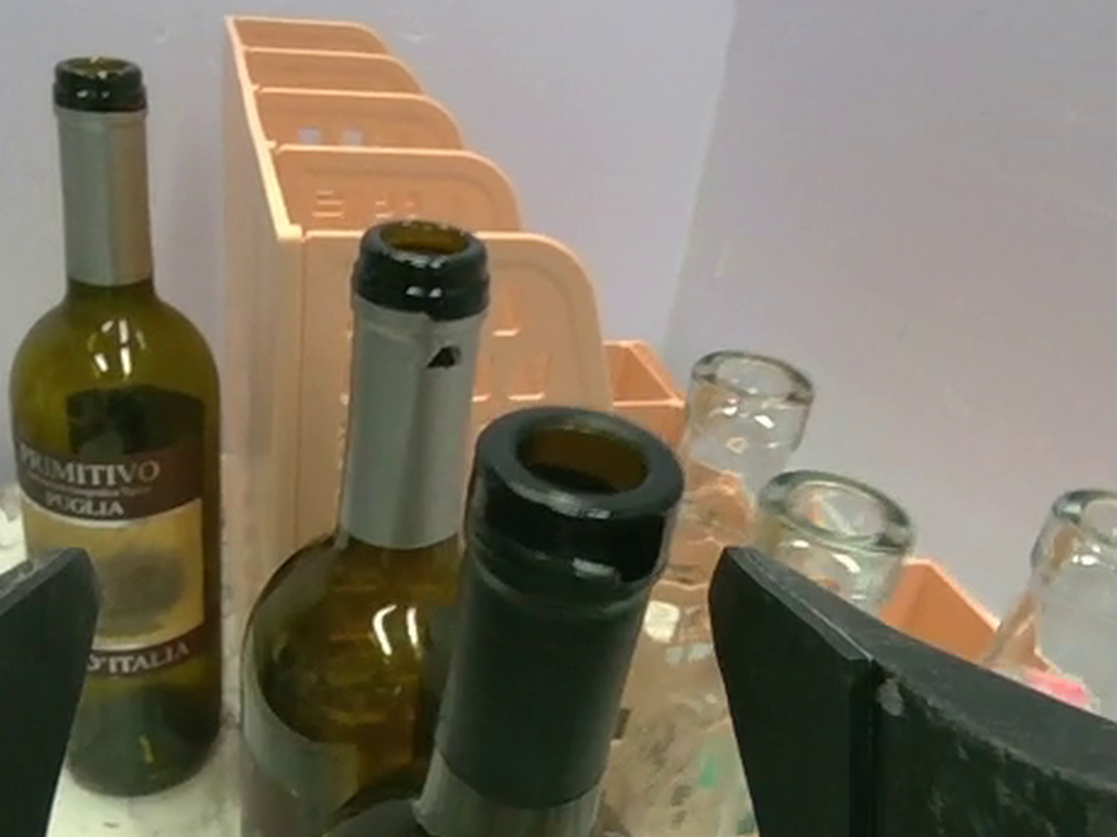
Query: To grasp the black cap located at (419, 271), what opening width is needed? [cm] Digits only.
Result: 2.6
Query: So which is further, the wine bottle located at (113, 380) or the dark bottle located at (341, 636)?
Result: wine bottle
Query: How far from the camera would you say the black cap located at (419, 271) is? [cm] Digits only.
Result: 20.8
